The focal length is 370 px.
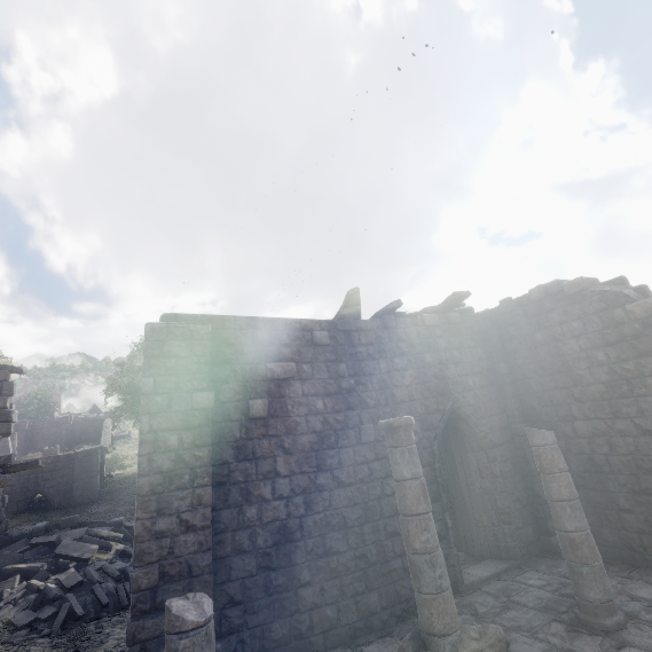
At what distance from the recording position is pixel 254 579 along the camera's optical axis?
7.32 m

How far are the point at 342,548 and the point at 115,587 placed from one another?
6596mm

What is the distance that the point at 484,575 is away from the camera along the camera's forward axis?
9.31 metres

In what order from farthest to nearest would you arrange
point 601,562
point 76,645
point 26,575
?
1. point 26,575
2. point 76,645
3. point 601,562

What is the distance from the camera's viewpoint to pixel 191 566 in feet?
21.9

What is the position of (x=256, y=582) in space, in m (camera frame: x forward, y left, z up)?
(7.31, 1.37, -4.98)

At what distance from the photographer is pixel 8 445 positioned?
37584 mm

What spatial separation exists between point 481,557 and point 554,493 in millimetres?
4589

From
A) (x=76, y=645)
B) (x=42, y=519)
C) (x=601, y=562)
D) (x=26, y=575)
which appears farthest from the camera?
(x=42, y=519)

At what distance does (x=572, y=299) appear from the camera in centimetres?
981

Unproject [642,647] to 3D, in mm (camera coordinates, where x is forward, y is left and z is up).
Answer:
(6094, -4949, -5052)

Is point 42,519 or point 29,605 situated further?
point 42,519

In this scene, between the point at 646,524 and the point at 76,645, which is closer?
the point at 76,645

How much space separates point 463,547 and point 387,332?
21.4 feet

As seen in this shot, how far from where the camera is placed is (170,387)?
7315mm

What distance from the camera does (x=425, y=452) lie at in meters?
9.82

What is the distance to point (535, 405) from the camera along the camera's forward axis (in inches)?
428

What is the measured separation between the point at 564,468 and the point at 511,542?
3844 millimetres

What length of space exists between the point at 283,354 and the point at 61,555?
995cm

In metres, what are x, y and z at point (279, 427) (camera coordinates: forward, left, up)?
(8.38, 1.08, -2.31)

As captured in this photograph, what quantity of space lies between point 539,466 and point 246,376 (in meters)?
6.39

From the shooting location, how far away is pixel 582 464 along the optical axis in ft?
31.8

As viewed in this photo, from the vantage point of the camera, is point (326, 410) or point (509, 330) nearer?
point (326, 410)
